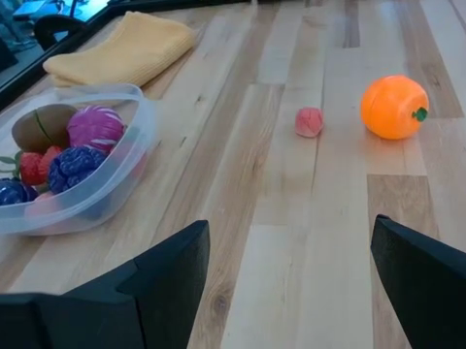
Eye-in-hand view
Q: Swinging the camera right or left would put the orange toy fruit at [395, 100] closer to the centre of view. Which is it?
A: right
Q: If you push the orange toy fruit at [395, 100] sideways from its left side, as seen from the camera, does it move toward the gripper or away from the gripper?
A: away from the gripper
